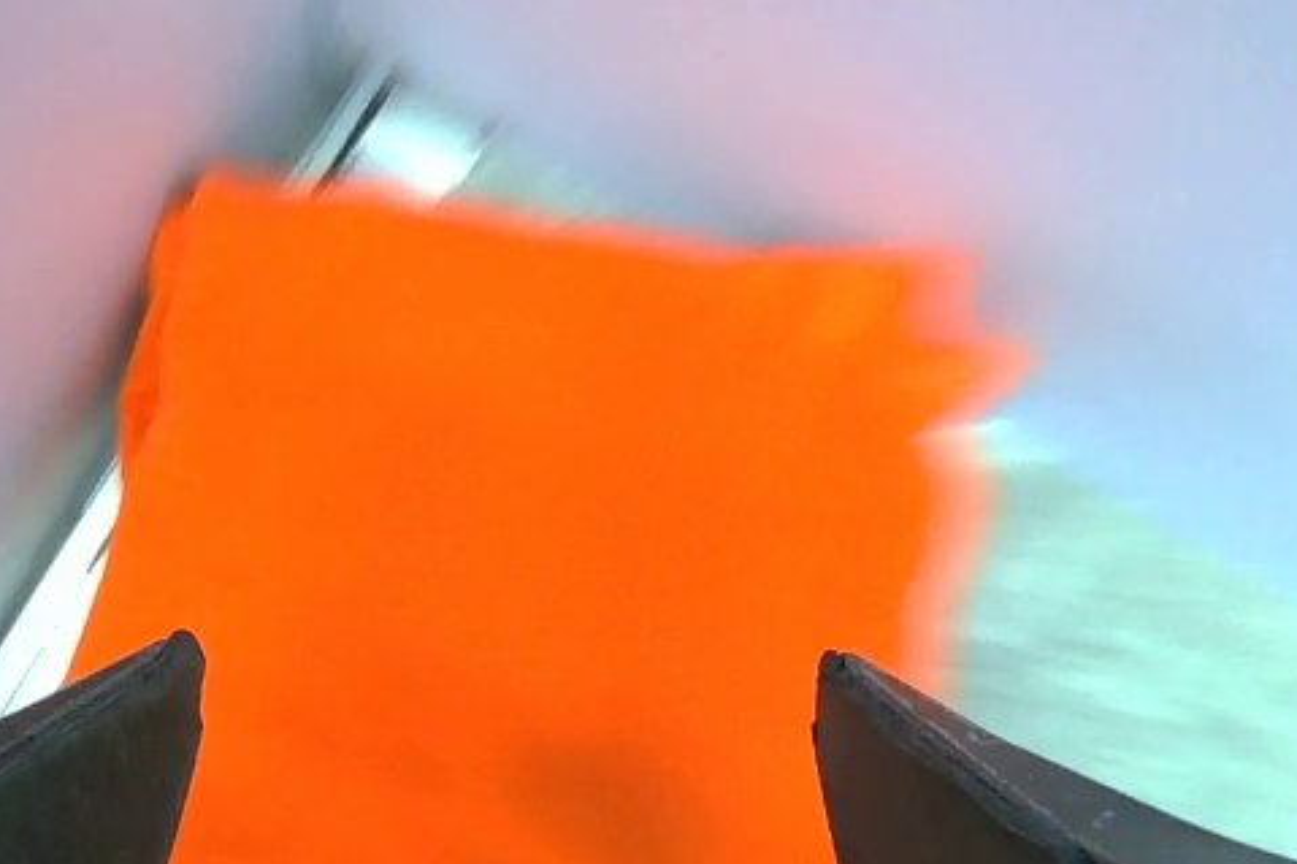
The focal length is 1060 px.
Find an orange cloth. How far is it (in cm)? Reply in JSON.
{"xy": [513, 510], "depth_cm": 32.1}
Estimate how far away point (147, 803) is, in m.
0.129
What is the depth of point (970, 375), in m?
0.337
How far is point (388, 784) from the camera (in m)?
0.296
